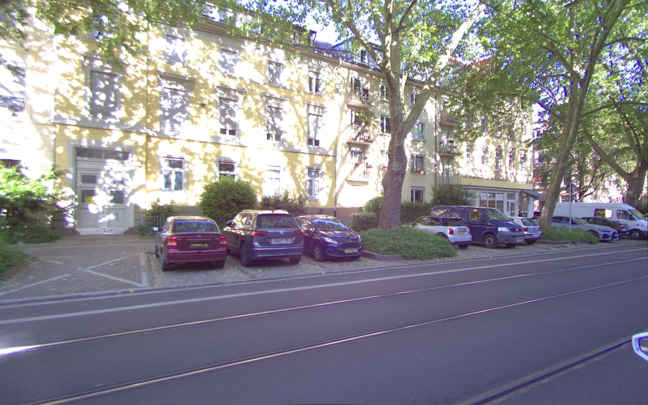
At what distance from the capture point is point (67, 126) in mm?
16282

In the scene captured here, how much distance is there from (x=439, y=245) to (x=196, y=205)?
40.0 feet

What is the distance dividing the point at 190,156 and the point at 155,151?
1879 mm

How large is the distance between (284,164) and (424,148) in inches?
548

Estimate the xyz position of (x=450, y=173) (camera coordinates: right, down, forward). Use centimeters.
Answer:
(1188, -292, 3180)

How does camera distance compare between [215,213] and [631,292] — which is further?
[215,213]

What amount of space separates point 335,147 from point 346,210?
462 cm

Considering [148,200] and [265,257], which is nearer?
[265,257]

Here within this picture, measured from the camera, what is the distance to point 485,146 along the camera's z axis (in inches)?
1364

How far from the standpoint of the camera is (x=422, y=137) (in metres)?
30.1

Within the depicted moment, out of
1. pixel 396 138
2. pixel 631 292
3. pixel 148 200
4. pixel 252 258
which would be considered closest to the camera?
pixel 631 292

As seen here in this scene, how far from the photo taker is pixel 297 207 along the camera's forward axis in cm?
1966

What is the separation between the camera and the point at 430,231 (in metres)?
13.4

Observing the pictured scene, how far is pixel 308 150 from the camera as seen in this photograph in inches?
938

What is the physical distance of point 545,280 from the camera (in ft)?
23.7

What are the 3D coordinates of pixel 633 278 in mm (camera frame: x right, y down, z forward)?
(7018, 1613, 7595)

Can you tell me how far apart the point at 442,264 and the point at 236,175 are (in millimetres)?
12484

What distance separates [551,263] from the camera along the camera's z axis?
382 inches

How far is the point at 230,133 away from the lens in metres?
24.5

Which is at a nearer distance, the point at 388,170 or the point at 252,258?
the point at 252,258

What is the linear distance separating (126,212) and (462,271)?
16.8 meters

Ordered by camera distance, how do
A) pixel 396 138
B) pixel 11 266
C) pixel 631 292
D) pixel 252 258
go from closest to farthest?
pixel 631 292 < pixel 11 266 < pixel 252 258 < pixel 396 138

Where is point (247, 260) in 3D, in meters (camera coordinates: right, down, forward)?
(-2.32, 1.59, 9.84)
